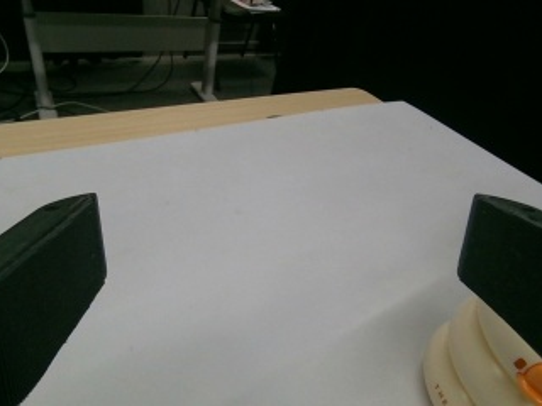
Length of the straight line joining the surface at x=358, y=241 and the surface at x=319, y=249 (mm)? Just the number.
43
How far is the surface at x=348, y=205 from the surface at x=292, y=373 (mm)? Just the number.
196
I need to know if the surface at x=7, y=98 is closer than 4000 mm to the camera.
Yep
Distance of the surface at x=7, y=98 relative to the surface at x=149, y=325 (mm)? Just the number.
1793
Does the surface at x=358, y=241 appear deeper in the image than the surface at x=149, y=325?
Yep
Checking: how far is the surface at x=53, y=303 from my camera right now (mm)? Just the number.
67
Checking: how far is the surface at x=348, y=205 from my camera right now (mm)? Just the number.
386
